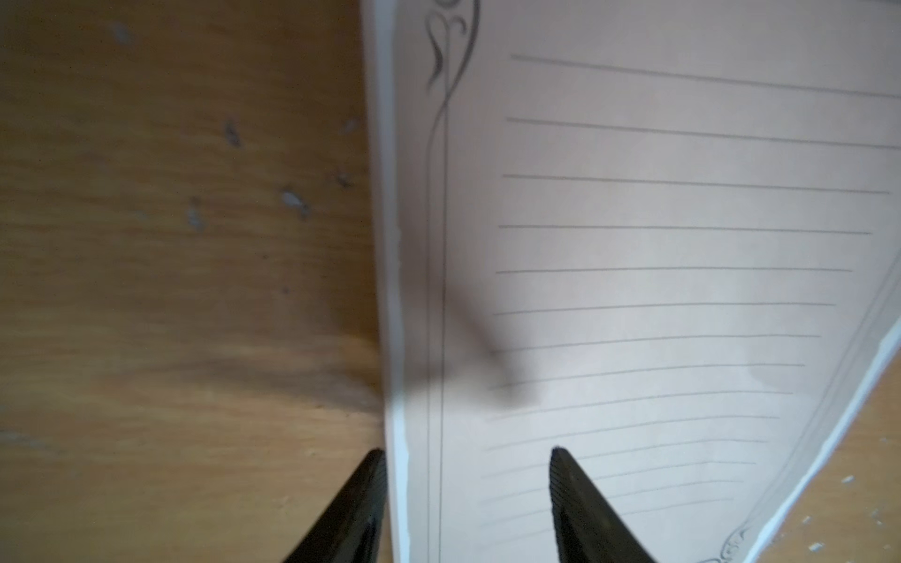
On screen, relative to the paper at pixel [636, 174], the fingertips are lower.
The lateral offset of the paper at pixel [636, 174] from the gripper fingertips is 4.5 cm right.
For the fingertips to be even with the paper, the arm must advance 2.3 cm.
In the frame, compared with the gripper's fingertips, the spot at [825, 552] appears lower.
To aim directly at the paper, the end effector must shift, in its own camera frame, up.
